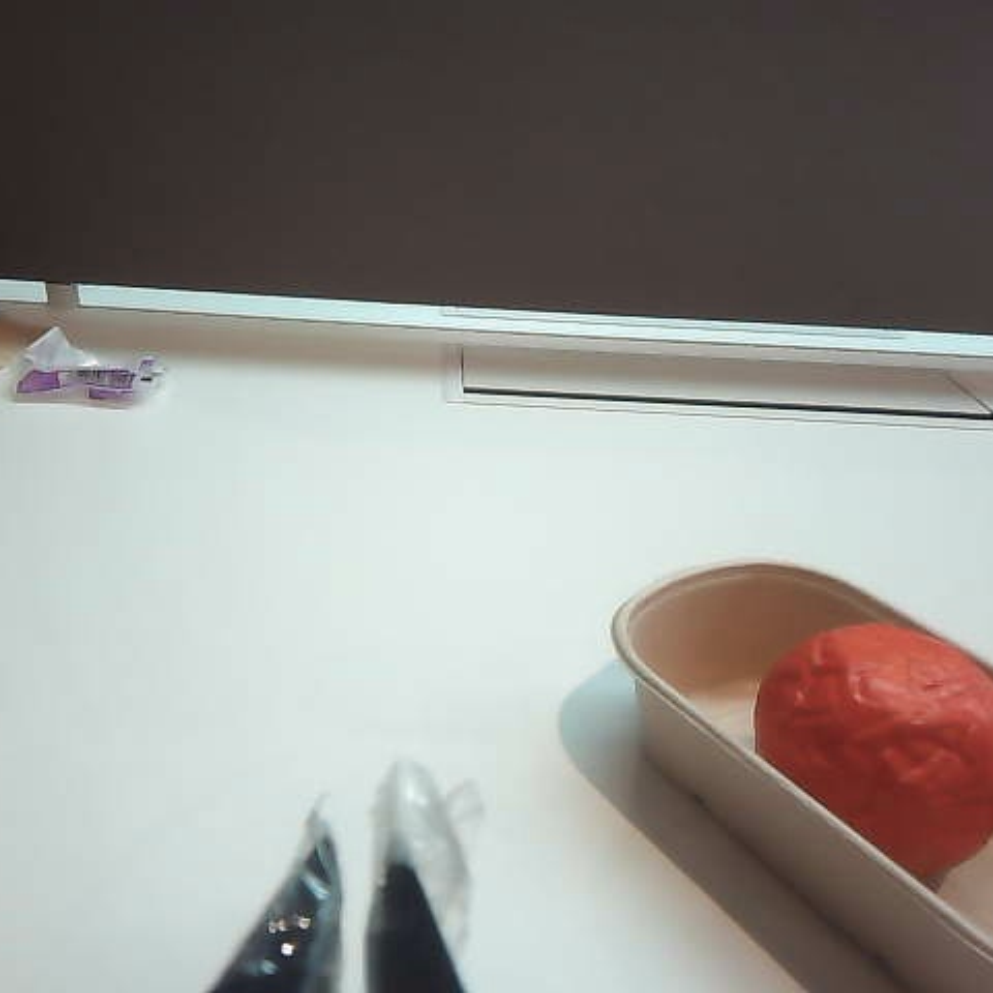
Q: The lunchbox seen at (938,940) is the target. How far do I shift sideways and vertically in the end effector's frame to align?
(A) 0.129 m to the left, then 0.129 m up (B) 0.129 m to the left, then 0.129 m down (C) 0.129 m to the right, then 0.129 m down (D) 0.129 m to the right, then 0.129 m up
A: C
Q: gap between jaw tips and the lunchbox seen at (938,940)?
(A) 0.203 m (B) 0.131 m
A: A
